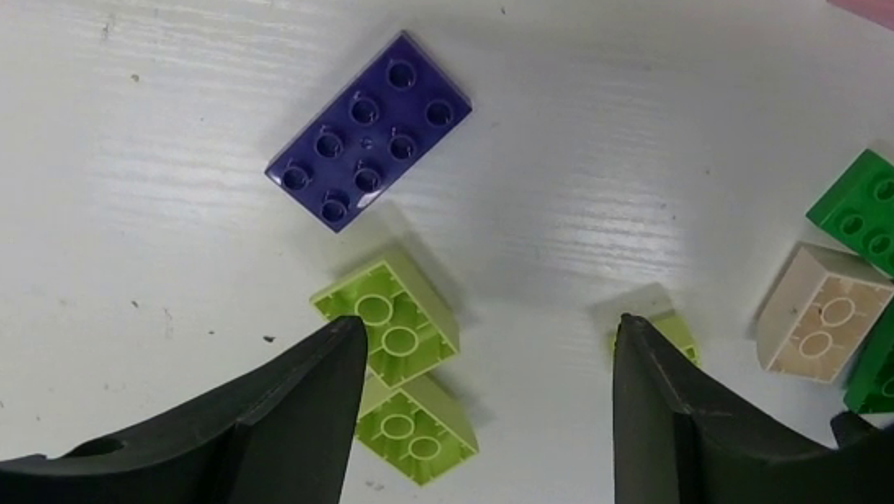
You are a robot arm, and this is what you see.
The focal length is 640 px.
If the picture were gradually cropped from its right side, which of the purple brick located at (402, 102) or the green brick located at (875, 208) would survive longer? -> The purple brick
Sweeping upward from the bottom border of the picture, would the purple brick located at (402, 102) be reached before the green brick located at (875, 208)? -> No
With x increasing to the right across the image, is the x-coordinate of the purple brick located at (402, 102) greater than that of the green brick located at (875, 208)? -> No
